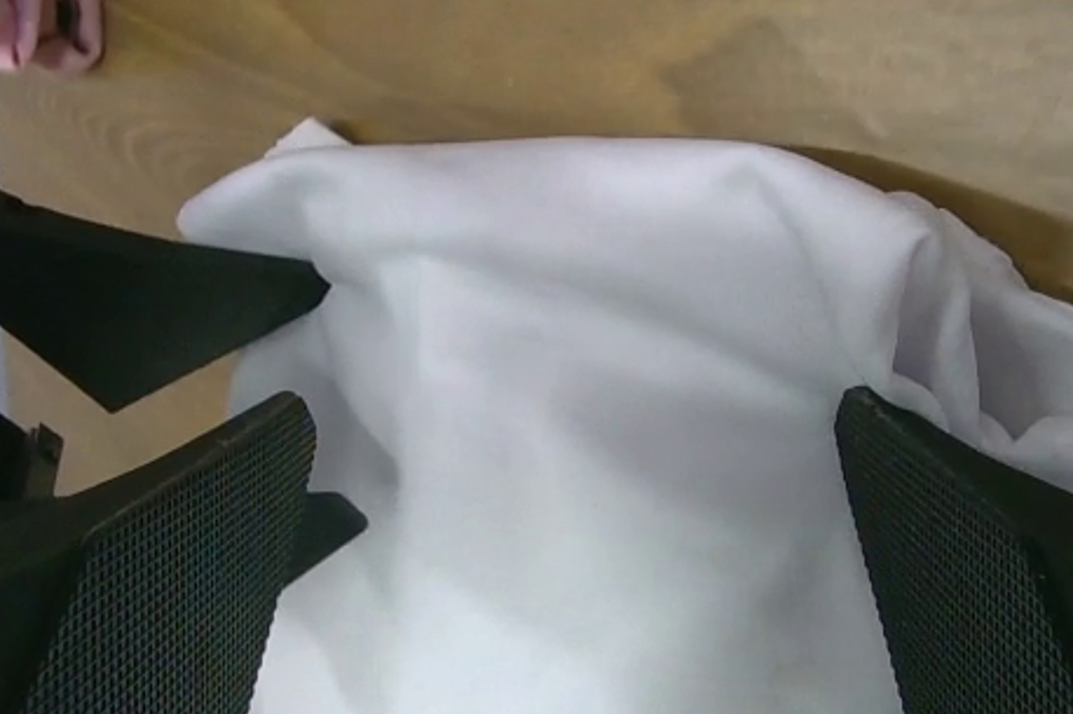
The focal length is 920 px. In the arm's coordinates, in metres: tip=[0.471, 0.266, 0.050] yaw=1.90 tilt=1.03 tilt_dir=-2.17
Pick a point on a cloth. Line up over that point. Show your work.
Cloth: pixel (579, 354)
Spot straight below the gripper: (673, 384)
Error right in the picture ≈ -0.022 m
Error up in the picture ≈ 0.003 m
Picture right, in the arm's axes = (cos(yaw), sin(yaw)) = (cos(1.90), sin(1.90)) = (-0.323, 0.946)
Picture up, in the arm's axes = (-sin(yaw), cos(yaw)) = (-0.946, -0.323)
Move = error right × picture right + error up × picture up = -0.022 × (-0.323, 0.946) + 0.003 × (-0.946, -0.323) = (0.004, -0.022) m
Target = tip + move = (0.471, 0.266) + (0.004, -0.022) = (0.475, 0.244) m
Length of the move = √(0.004² + (-0.022)²) = 0.022 m
Lined up already (within 0.02 m)? 0.022 ≥ 0.02, so no
